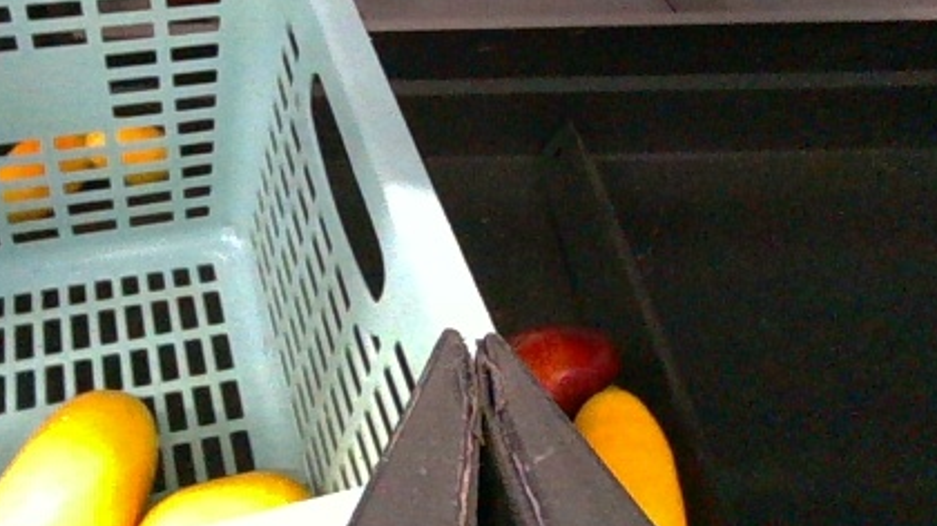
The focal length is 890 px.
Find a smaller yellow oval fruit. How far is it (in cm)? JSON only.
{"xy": [246, 493], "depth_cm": 36.7}
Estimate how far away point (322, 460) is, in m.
0.38
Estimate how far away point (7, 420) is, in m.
0.43
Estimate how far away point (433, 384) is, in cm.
8.7
